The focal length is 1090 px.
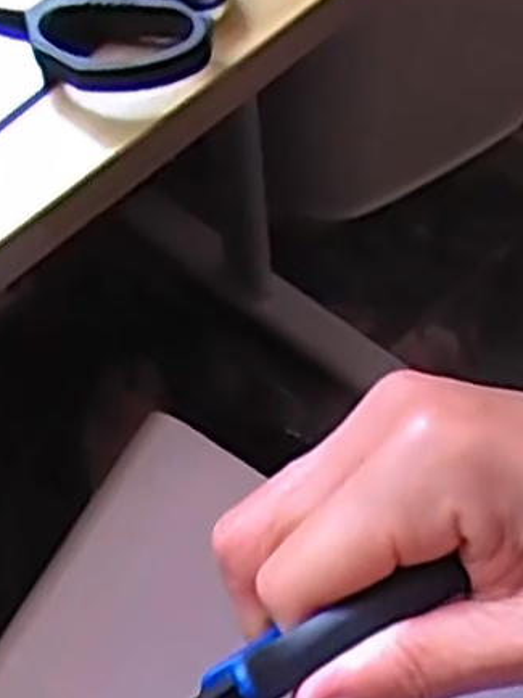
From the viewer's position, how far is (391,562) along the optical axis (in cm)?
23.1

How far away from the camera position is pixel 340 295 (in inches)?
49.13

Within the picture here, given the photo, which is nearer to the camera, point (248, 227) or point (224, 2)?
point (224, 2)

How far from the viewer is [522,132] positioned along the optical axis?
4.604ft

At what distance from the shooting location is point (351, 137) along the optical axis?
1379 millimetres

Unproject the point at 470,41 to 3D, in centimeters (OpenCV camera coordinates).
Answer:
(23.5, -34.2, 126.9)

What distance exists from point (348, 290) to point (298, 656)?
3.411 ft

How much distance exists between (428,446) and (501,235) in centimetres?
112.5

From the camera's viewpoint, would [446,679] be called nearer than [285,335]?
Yes

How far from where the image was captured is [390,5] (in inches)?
48.05

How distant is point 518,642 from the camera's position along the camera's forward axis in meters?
0.226

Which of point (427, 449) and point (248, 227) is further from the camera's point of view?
point (248, 227)

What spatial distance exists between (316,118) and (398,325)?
0.281m

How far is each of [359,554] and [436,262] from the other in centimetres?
109.2

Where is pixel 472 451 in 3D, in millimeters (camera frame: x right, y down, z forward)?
(44, 21, 227)

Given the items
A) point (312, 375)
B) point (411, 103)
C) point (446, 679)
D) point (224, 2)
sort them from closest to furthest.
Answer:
point (446, 679), point (224, 2), point (312, 375), point (411, 103)

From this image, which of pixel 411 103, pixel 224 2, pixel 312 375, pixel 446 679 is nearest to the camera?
pixel 446 679

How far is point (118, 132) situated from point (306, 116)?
3.465ft

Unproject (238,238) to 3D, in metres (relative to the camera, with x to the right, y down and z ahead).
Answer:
(-0.024, -0.117, 1.201)

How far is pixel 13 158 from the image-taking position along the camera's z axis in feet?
1.027

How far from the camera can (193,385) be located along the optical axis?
1.174 metres

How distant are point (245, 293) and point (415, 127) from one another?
1.102ft

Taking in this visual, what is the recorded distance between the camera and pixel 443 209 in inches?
53.25
